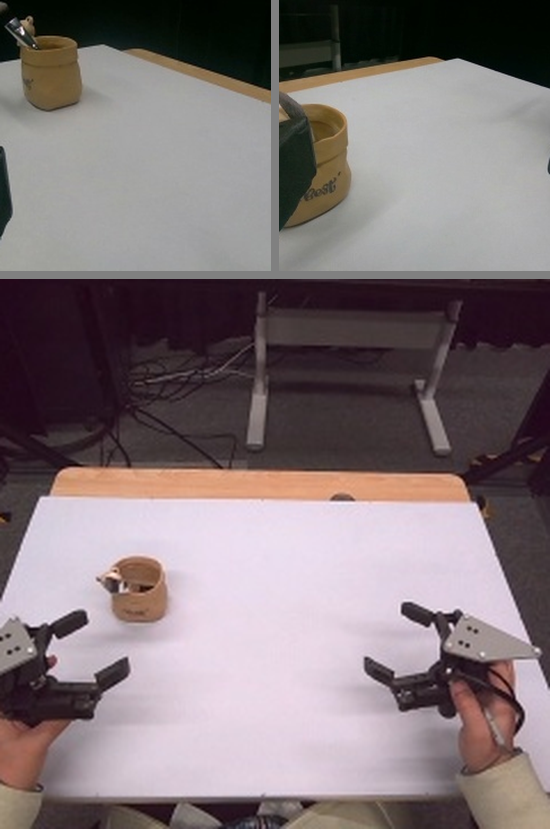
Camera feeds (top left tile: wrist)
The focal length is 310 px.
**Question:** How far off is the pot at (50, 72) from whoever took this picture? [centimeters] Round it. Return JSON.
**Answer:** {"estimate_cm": 37}

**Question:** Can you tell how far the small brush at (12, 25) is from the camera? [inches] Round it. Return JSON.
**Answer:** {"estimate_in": 15}

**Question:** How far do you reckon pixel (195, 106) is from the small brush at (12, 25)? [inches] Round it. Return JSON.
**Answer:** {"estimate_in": 10}

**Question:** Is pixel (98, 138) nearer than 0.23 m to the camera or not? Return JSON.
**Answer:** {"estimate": false}

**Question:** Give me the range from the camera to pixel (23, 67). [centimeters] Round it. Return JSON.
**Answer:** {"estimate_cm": 39}

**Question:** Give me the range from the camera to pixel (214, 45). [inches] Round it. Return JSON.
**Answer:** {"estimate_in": 64}

